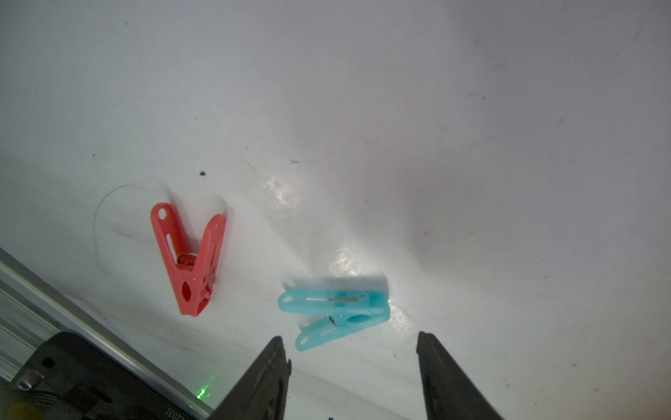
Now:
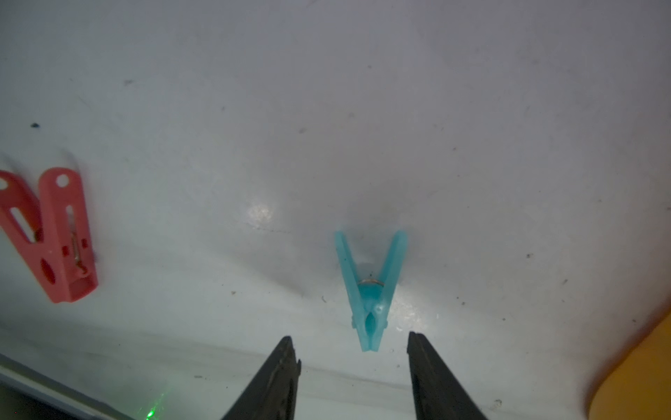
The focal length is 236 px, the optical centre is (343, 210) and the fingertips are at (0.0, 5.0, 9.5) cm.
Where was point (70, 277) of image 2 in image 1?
[200, 298]
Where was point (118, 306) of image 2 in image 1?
[222, 319]
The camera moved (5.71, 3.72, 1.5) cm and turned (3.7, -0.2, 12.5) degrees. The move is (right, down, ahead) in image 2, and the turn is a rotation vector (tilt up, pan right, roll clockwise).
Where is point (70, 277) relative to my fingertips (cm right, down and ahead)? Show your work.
In image 1: (200, 298)
Lens distortion: small
Corrected for the turn = (200, 298) rotated by (-3.7, 0.2, -12.5) degrees = (221, 346)
Disparity in x = 221 - 70 = 151 px
Pixels from centre = 221 - 343 = -122 px
Depth = (focal length * move right - pixels from centre * move ahead) / disparity = (236 * 5.71 - (-122) * 1.5) / 151 = (1347.56 - (-183)) / 151 = 1530.56 / 151 = 10.1 cm
Right of the camera ~ -11.8 cm
Down from the camera ~ 2.7 cm
Offset = (right, down, depth) - fingertips = (-11.8, 2.7, 10.1) - (0.0, 5.0, 9.5) = (-11.8, -2.3, 0.6) cm
Between the fingers? no
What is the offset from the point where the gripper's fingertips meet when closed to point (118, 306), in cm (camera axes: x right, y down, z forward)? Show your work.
In image 1: (222, 319)
Lens distortion: small
Corrected for the turn = (222, 319) rotated by (-3.7, 0.2, -12.5) degrees = (248, 363)
Disparity in x = 248 - 118 = 130 px
Pixels from centre = 248 - 343 = -95 px
Depth = (focal length * move right - pixels from centre * move ahead) / disparity = (236 * 5.71 - (-95) * 1.5) / 130 = (1347.56 - (-142.5)) / 130 = 1490.06 / 130 = 11.5 cm
Right of the camera ~ -11.0 cm
Down from the camera ~ 4.4 cm
Offset = (right, down, depth) - fingertips = (-11.0, 4.4, 11.5) - (0.0, 5.0, 9.5) = (-11.0, -0.6, 2.0) cm
Between the fingers? no
